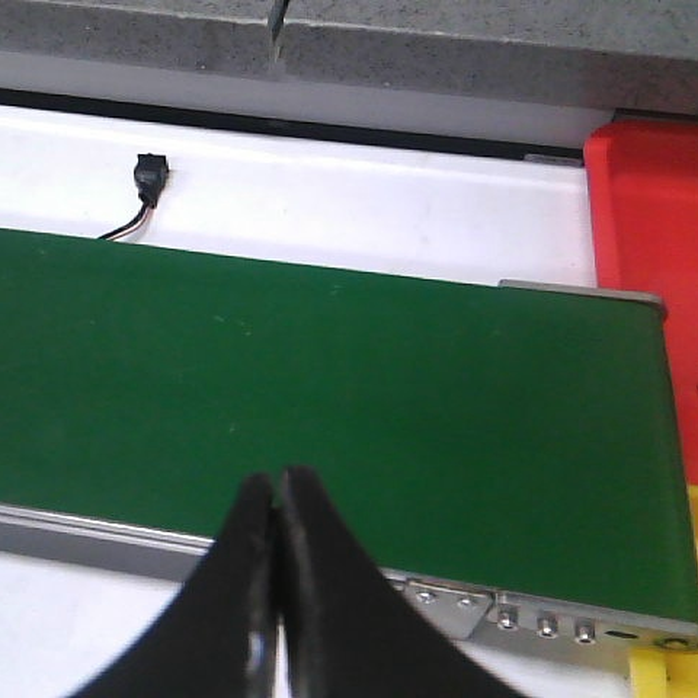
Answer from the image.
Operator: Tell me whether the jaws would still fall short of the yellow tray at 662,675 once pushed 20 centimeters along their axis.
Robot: no
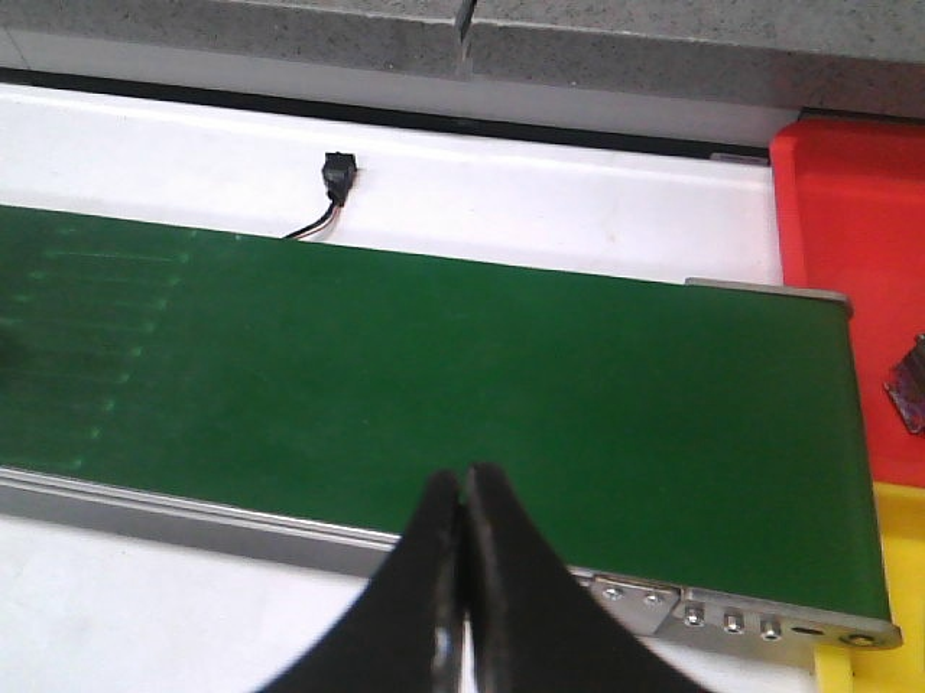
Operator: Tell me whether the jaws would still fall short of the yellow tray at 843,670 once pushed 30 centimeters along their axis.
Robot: no
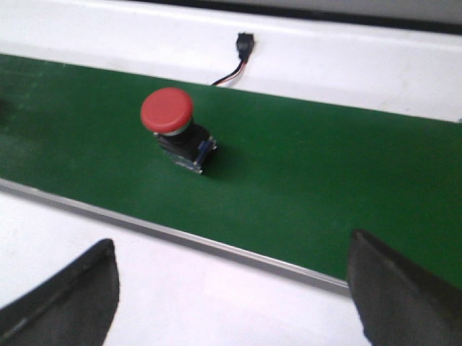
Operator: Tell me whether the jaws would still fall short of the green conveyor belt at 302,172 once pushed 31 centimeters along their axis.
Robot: no
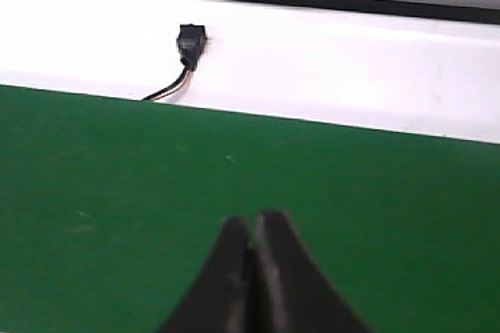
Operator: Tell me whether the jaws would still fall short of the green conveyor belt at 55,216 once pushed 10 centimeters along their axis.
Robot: yes
